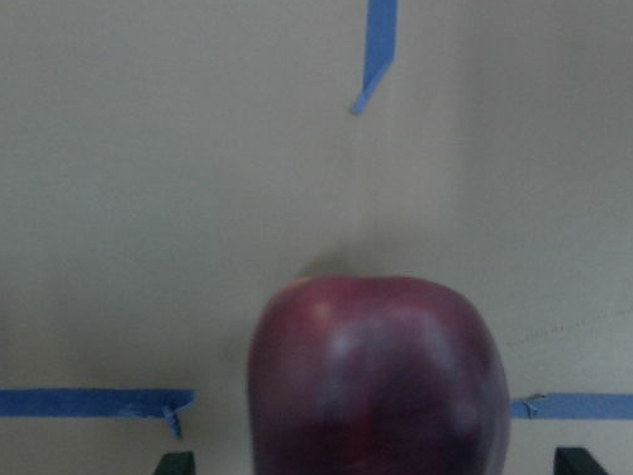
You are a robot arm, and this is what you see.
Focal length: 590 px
Guess how far point (360,209) is from the lens. [meters] Round it. Just the number. Answer: 0.20
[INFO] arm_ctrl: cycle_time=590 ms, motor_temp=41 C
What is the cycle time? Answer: The cycle time is 590 ms.
Could you tell me how far apart the apple at (379,416) and point (539,128) really are (meters)? Round it. Just the number. Answer: 0.11
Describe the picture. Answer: A dark red, apple-like object sits on a plain greyish surface marked with strips of blue tape, with dark gripper tips just visible at the bottom edge.
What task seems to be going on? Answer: A gripper seems to be positioned to pick up a dark red, apple-like object.
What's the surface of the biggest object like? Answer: Smooth and shiny
